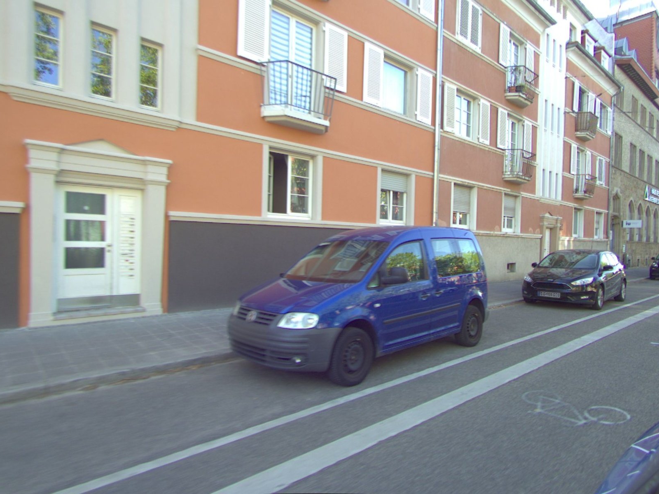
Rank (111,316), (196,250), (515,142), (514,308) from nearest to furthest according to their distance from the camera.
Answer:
(111,316) → (196,250) → (514,308) → (515,142)

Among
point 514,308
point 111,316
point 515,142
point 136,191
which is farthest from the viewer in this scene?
point 515,142

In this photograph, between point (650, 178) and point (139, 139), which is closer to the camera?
point (139, 139)

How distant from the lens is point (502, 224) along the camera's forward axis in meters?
16.3

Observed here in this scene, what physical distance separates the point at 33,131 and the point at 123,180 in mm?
1425

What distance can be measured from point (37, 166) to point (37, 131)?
1.75 feet

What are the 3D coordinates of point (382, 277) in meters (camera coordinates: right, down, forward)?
(0.63, 0.35, 4.92)

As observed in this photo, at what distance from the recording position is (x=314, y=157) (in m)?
9.96

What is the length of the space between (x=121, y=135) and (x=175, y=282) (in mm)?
2658

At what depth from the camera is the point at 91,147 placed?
256 inches

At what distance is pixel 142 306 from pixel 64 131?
120 inches

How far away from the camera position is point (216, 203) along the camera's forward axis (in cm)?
811

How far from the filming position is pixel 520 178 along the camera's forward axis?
16736 millimetres

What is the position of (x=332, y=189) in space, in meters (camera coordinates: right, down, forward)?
(0.06, -1.39, 10.19)

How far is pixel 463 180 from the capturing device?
14.3 m

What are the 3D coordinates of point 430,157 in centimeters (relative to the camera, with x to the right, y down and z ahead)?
(316, -270, 1293)

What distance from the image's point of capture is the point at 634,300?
1165 cm

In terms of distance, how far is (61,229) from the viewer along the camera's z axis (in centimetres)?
650

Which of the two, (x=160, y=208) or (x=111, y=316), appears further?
(x=160, y=208)

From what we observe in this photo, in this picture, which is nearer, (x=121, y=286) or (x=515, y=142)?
(x=121, y=286)

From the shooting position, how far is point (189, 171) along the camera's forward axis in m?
7.69

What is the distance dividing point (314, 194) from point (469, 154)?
723 cm

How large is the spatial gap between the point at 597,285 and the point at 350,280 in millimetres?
8227
